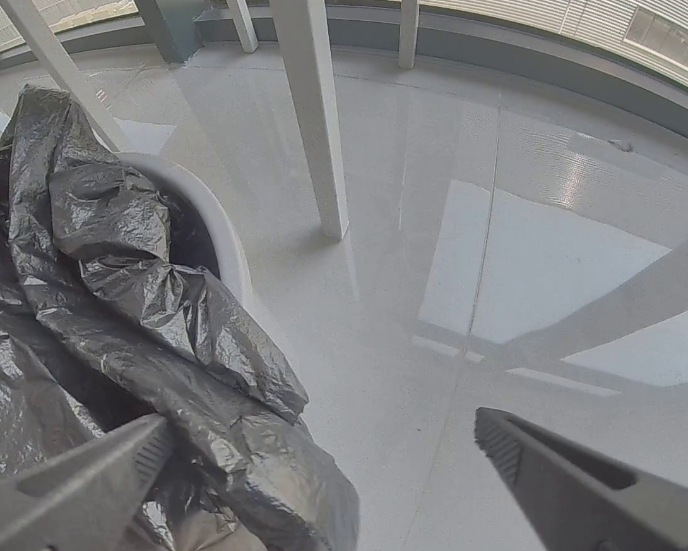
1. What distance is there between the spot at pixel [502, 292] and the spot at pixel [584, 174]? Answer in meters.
0.249 m
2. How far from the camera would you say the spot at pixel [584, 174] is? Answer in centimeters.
41.1 cm
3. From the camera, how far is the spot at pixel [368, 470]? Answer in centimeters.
30.2 cm
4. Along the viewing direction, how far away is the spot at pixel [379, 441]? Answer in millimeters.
312 mm
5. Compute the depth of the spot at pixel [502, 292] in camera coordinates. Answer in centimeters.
35.9 cm
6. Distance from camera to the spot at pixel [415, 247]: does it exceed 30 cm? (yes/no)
Yes
